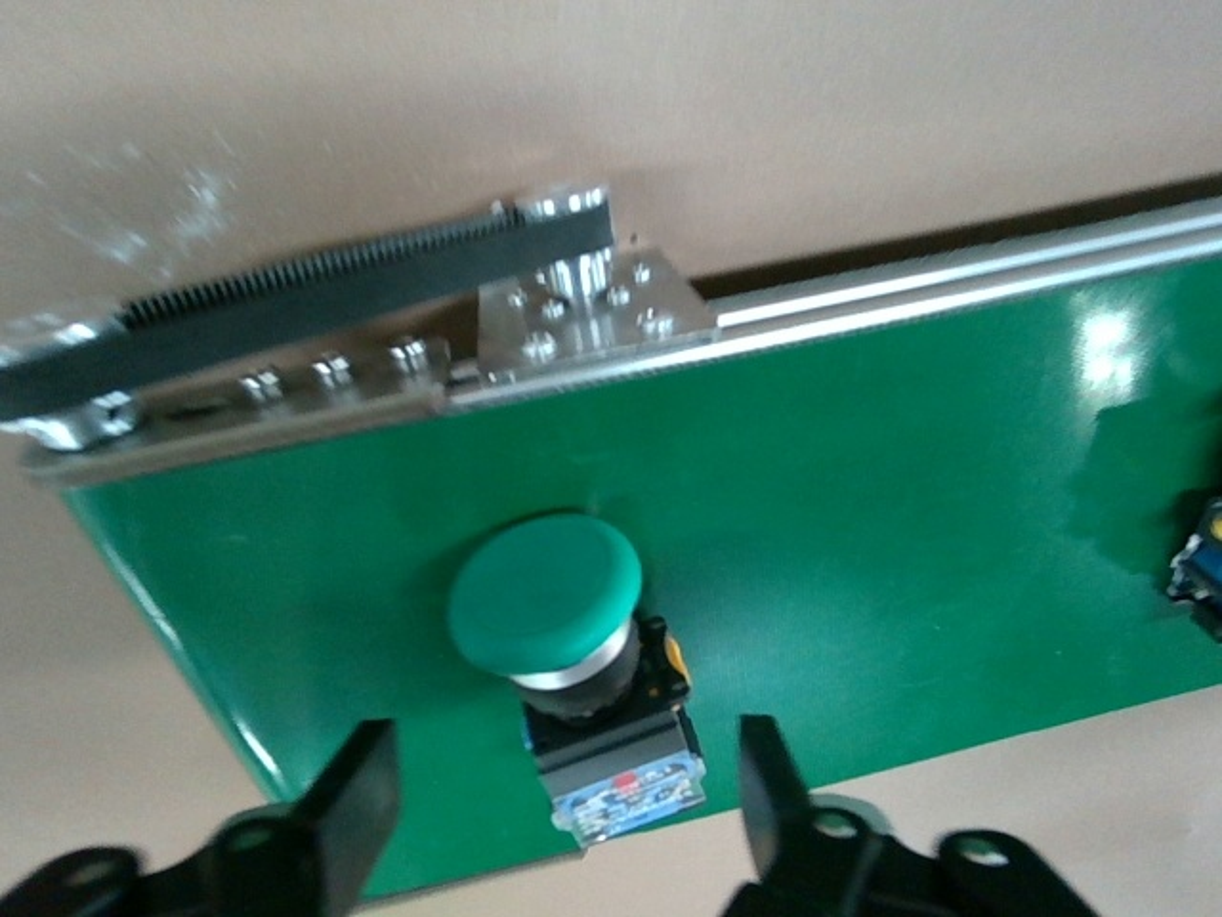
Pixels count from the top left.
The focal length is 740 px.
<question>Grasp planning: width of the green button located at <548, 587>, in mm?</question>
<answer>Something like 42 millimeters.</answer>
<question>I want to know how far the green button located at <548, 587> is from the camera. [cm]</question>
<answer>I'd say 16.0 centimeters.</answer>
